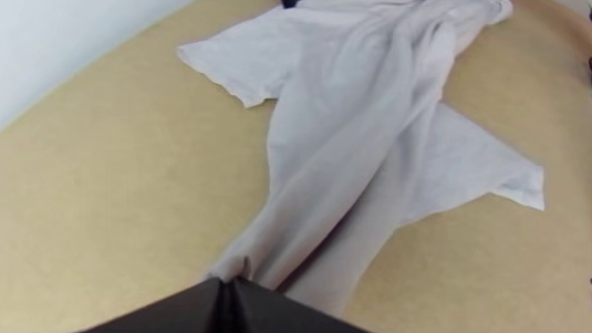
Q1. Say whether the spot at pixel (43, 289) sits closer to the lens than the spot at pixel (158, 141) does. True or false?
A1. true

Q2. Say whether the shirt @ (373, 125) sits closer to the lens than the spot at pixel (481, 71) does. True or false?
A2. true

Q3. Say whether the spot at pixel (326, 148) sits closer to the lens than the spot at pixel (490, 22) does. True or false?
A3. true

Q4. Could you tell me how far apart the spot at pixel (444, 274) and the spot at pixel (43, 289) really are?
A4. 0.367 m

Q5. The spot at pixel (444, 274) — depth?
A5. 0.295 m

